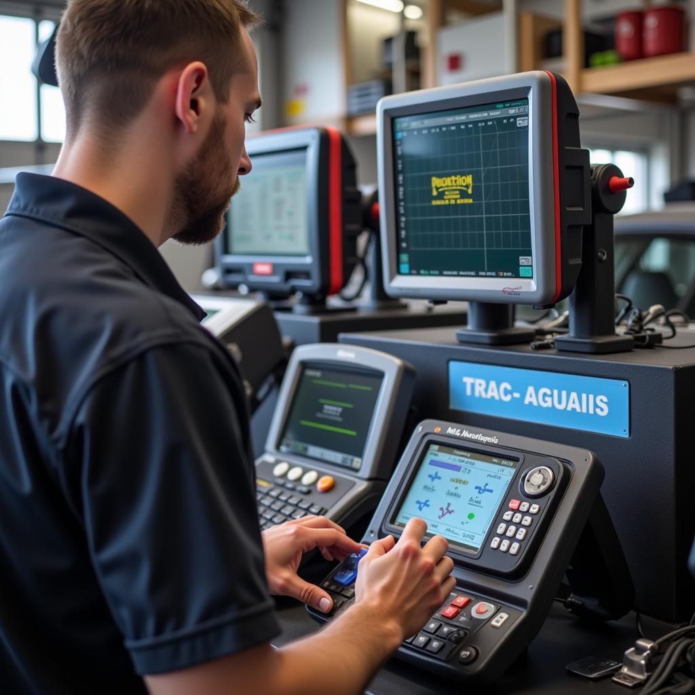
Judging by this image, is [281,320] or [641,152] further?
[641,152]

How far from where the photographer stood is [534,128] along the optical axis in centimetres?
111

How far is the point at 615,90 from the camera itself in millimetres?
3986

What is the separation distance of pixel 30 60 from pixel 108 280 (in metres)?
5.37

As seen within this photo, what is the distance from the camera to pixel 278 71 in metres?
6.62

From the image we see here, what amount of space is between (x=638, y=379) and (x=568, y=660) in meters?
0.34

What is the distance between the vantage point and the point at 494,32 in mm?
4617

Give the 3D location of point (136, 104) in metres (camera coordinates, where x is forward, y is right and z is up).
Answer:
(0.81, -0.19, 0.22)

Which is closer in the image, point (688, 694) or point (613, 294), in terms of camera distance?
point (688, 694)

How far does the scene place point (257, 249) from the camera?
201cm

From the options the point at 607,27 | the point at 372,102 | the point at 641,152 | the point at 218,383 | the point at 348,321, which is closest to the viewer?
the point at 218,383

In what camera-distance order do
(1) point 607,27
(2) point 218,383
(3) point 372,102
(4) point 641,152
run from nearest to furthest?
(2) point 218,383, (1) point 607,27, (3) point 372,102, (4) point 641,152

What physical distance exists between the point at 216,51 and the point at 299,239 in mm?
1014

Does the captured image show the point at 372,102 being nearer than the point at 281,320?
No

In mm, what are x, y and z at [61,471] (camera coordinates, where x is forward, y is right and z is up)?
(680, -220, -95)

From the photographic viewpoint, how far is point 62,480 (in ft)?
2.25

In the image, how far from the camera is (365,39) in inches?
246

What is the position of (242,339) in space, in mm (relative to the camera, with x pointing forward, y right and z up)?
(1692, -201, 16)

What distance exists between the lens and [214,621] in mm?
646

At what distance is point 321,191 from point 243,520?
114cm

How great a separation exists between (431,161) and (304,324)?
1.93 feet

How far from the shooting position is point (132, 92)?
2.65ft

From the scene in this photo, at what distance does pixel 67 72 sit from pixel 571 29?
12.0 ft
